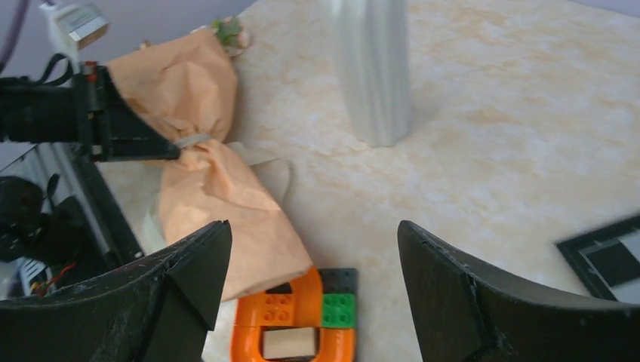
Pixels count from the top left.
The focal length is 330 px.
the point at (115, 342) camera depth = 0.066 m
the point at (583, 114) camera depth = 0.389 m
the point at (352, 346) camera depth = 0.306 m
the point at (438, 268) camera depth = 0.100 m
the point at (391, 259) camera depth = 0.363 m
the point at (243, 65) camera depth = 0.608 m
